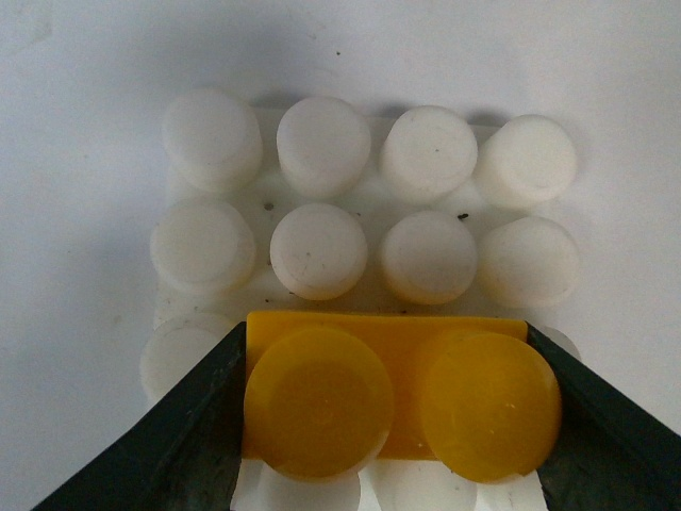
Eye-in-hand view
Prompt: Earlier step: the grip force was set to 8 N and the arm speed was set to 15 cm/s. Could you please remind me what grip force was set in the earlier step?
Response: The grip force was set to 8 N.

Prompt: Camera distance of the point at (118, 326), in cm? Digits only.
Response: 12.8

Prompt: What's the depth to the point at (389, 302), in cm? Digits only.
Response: 12.7

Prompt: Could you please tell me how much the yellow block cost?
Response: I'm sorry, but I can't tell the yellow block's price from a photo.

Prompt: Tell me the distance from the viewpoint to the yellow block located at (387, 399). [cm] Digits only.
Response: 7.4

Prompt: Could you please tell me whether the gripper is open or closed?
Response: The gripper is closed on the yellow block.

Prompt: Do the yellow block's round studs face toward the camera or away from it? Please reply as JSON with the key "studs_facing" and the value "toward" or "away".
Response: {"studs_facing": "toward"}

